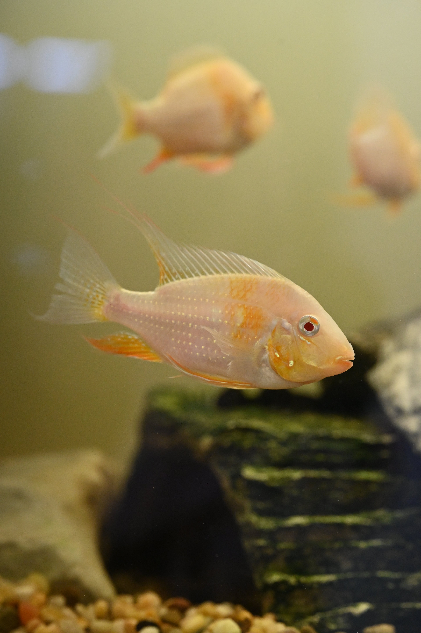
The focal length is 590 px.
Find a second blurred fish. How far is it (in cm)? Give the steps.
Position in the image: (198, 113)
Endpoints: (101, 150), (266, 97)
Size in pixels = √((266 - 101)² + (150 - 97)²) = 173 px
True size ≈ 8.4 cm
Depth = focal length · true size / size in pixels = 590 · 8.4 / 173 = 28.6 cm
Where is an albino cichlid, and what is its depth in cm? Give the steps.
Position in the image: (204, 316)
Endpoints: (60, 276), (351, 354)
Size in pixels = √((351 - 60)² + (354 - 276)²) = 301 px
True size ≈ 8.5 cm
Depth = focal length · true size / size in pixels = 590 · 8.5 / 301 = 16.7 cm
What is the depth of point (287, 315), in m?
0.159
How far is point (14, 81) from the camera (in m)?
0.392
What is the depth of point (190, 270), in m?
0.175
